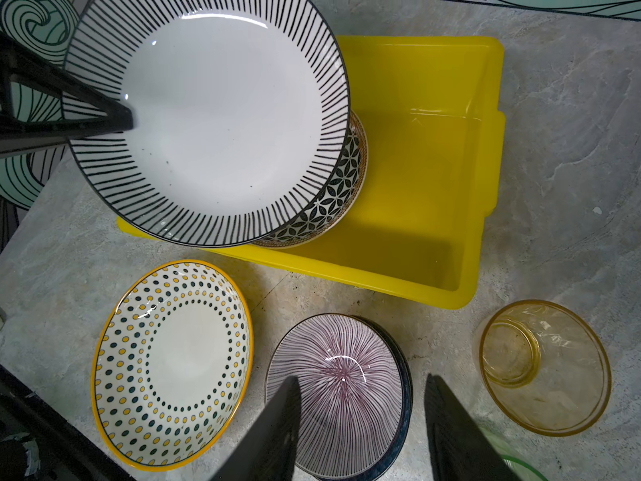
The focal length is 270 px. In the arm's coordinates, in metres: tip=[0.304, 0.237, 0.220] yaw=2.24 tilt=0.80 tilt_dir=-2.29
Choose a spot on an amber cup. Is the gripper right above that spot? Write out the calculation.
Amber cup: at (544, 366)
Spot straight below the gripper: (388, 357)
Offset right in the picture ≈ 0.141 m
Offset up in the picture ≈ -0.013 m
Picture right, in the arm's axes = (cos(yaw), sin(yaw)) = (cos(2.24), sin(2.24)) = (-0.620, 0.784)
Picture up, in the arm's axes = (-sin(yaw), cos(yaw)) = (-0.784, -0.620)
Move = offset right × picture right + offset up × picture up = 0.141 × (-0.620, 0.784) + (-0.013) × (-0.784, -0.620) = (-0.077, 0.119) m
Target = tip + move = (0.304, 0.237) + (-0.077, 0.119) = (0.227, 0.356) m
Length of the move = √((-0.077)² + 0.119²) = 0.142 m
Lined up (within 0.02 m)? 0.142 ≥ 0.02, so no
